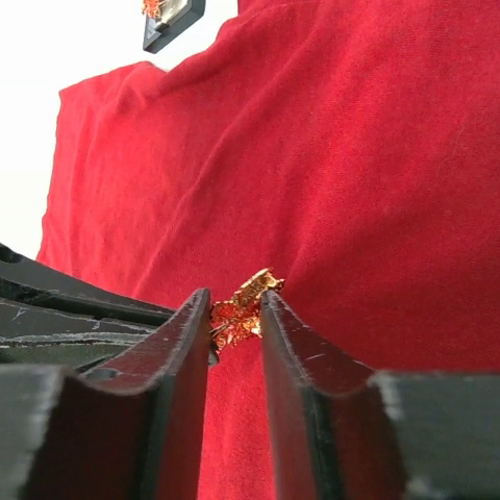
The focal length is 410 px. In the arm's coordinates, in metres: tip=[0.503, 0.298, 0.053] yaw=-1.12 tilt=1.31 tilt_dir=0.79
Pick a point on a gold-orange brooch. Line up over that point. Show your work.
Gold-orange brooch: at (245, 305)
Where the gripper would land: (234, 298)
Gap right in the picture ≈ 0.005 m
Gap up in the picture ≈ -0.003 m
Picture right, in the arm's axes = (cos(yaw), sin(yaw)) = (cos(-1.12), sin(-1.12)) = (0.436, -0.900)
Picture up, in the arm's axes = (-sin(yaw), cos(yaw)) = (0.900, 0.436)
Move = gap right * picture right + gap up * picture up = 0.005 * (0.436, -0.900) + (-0.003) * (0.900, 0.436) = (-0.001, -0.006) m
Goal = tip + move = (0.503, 0.298) + (-0.001, -0.006) = (0.502, 0.292) m
Length of the move = sqrt((-0.001)^2 + (-0.006)^2) = 0.006 m
Lined up already (within 0.02 m)? 0.006 < 0.02, so yes
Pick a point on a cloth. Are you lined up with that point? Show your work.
Cloth: at (401, 156)
Where the gripper would land: (234, 298)
Gap right in the picture ≈ 0.059 m
Gap up in the picture ≈ 0.041 m
Picture right, in the arm's axes = (cos(yaw), sin(yaw)) = (cos(-1.12), sin(-1.12)) = (0.436, -0.900)
Picture up, in the arm's axes = (-sin(yaw), cos(yaw)) = (0.900, 0.436)
Move = gap right * picture right + gap up * picture up = 0.059 * (0.436, -0.900) + 0.041 * (0.900, 0.436) = (0.063, -0.035) m
Goal = tip + move = (0.503, 0.298) + (0.063, -0.035) = (0.566, 0.263) m
Length of the move = sqrt(0.063^2 + (-0.035)^2) = 0.072 m
Lined up (within 0.02 m)? 0.072 >= 0.02, so no
